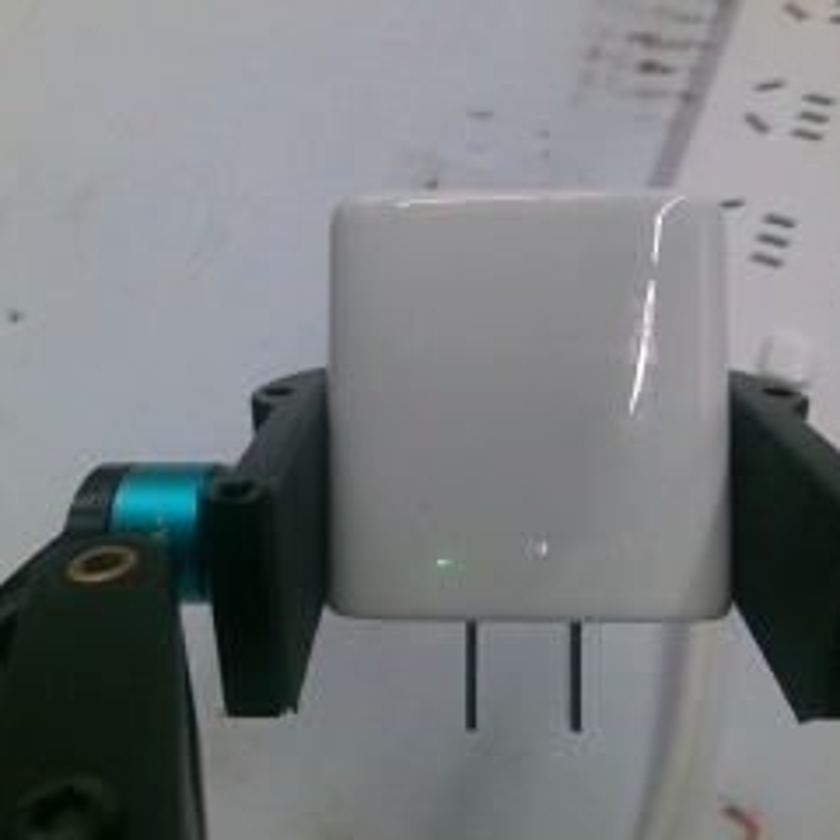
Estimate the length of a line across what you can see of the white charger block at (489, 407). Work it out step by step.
Actual span: about 4.8 cm
Edges: (330, 407), (726, 407)
Span in the image = 726 - 330 = 396 px
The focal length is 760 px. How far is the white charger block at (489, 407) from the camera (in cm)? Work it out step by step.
Depth = focal length * actual span / span in the image = 760 * 4.8 / 396 = 9.2 cm
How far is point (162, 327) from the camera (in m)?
0.247
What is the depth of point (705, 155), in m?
0.214
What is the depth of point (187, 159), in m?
0.266
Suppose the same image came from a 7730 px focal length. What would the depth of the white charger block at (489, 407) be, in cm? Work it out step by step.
Depth = focal length * actual span / span in the image = 7730 * 4.8 / 396 = 93.7 cm
